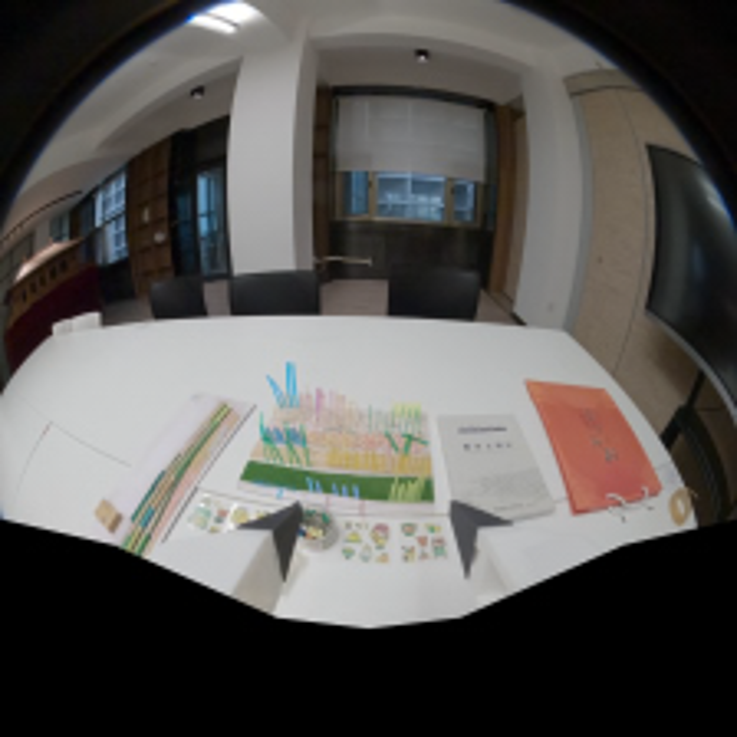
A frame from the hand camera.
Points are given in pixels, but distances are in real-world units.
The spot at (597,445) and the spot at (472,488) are 13 inches apart.
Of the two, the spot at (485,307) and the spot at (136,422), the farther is the spot at (485,307).
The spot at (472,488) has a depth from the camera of 16 inches.
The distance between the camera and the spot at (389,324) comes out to 38 inches.
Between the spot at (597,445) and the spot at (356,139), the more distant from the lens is the spot at (356,139).
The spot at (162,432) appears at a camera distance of 19 inches.
